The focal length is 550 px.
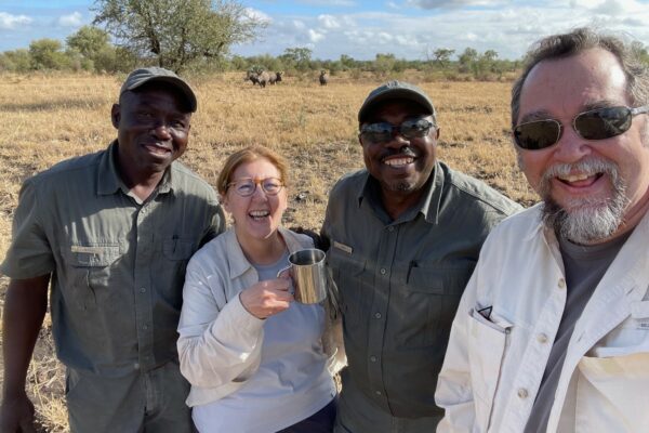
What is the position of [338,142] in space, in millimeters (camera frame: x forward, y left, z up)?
(11648, -286, 1570)

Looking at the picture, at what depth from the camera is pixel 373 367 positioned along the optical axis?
2.45 meters

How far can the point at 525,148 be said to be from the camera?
186 cm

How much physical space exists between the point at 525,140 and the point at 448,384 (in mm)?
974

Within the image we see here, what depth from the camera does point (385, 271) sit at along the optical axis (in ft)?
7.94

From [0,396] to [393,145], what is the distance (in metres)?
3.07

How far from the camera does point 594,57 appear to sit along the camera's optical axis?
1762 mm

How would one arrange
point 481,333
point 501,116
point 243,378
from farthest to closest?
point 501,116, point 243,378, point 481,333

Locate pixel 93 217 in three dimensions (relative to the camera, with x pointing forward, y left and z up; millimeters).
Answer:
(2387, 1002, -2)

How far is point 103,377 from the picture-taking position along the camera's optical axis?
2506 mm

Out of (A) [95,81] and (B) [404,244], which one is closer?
(B) [404,244]

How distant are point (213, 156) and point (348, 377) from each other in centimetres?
786

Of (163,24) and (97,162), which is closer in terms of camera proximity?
(97,162)

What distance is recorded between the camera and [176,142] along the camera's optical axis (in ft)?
8.46

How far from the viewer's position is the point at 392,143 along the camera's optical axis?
7.79 feet

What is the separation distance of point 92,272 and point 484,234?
168 centimetres

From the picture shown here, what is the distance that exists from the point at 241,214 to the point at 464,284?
101cm

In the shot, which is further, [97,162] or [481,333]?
[97,162]

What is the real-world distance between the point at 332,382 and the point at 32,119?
14053 millimetres

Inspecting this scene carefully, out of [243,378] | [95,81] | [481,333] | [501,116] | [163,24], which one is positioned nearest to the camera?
[481,333]

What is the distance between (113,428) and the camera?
2537mm

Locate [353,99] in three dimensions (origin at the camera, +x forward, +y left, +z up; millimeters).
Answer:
(21594, -1126, 4609)

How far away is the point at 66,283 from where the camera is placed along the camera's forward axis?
2438 mm
